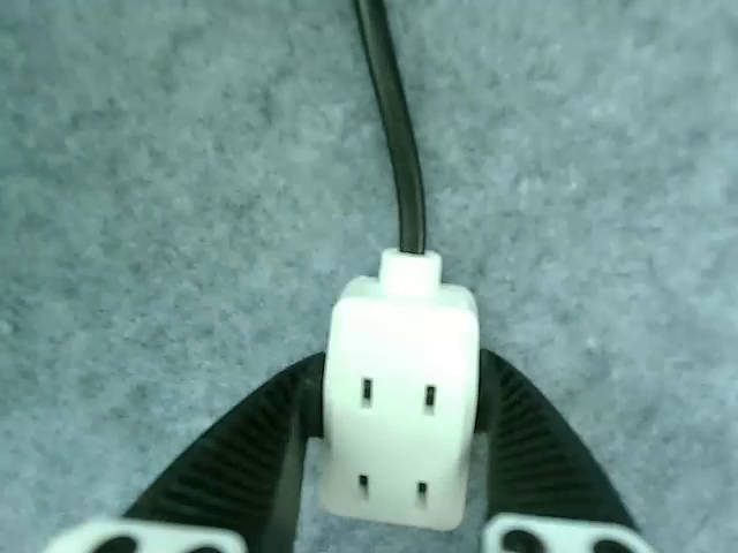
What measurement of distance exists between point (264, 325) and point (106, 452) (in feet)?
0.190

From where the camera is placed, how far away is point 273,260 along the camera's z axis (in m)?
0.113

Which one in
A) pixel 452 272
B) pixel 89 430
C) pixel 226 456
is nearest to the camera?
pixel 226 456

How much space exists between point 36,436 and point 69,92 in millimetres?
88

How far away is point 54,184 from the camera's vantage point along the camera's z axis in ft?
0.358

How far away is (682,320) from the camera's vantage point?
113 millimetres

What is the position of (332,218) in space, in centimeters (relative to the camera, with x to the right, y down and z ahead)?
(-1.0, -1.2, 10.9)

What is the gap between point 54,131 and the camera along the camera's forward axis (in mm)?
105

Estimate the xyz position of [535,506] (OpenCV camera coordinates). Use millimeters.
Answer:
(24, 36, 81)

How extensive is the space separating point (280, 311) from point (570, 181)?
0.067 meters

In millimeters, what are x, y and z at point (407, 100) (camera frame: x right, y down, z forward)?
(5, -34, 100)

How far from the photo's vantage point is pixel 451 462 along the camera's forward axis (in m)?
0.103

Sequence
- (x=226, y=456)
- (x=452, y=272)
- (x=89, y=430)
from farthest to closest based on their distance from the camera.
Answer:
(x=89, y=430) → (x=452, y=272) → (x=226, y=456)

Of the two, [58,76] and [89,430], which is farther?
[89,430]

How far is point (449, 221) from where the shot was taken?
10.8 cm

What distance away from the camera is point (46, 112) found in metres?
0.104

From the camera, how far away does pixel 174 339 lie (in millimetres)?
121

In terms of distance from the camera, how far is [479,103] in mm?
99

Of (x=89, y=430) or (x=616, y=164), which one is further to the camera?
(x=89, y=430)

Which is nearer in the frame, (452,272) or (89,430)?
(452,272)

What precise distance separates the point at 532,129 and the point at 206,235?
0.070 metres

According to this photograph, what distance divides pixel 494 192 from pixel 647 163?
0.029 meters
